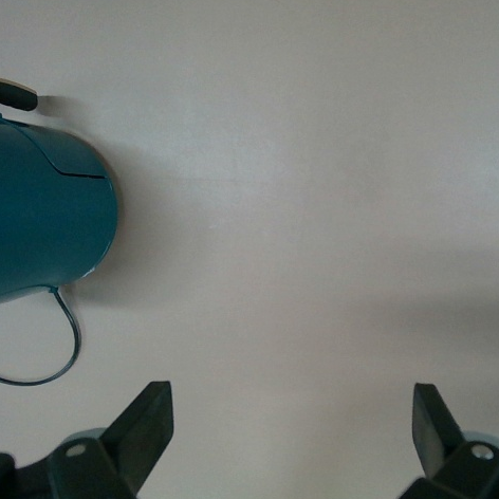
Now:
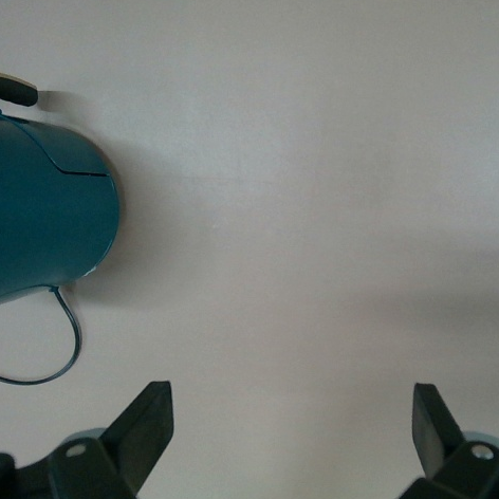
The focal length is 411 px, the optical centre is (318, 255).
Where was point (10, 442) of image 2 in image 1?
[10, 442]
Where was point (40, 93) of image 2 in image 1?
[40, 98]
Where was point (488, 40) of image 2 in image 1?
[478, 42]
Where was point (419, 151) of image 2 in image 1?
[411, 151]
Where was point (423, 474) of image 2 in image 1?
on the gripper
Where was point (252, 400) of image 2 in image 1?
[249, 399]
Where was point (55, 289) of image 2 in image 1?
[54, 289]
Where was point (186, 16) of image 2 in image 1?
[182, 22]
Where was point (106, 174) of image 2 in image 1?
[104, 177]
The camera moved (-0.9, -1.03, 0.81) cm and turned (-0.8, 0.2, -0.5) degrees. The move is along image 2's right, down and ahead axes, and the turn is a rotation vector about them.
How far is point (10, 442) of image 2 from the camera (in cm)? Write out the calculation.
Same point in image 1: (10, 442)
Lens distortion: small
With the camera's turn undone = (10, 442) rotated by (0.8, -0.2, 0.5) degrees = (8, 433)
Parallax in y = 433 − 442 = -9 px, too small to triangulate
Estimated depth ≈ 65.5 cm
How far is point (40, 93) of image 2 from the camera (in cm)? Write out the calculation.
Same point in image 1: (40, 98)
Lens distortion: small
With the camera's turn undone = (40, 98) rotated by (0.8, -0.2, 0.5) degrees = (38, 89)
Parallax in y = 89 − 93 = -4 px, too small to triangulate
Estimated depth ≈ 57.8 cm
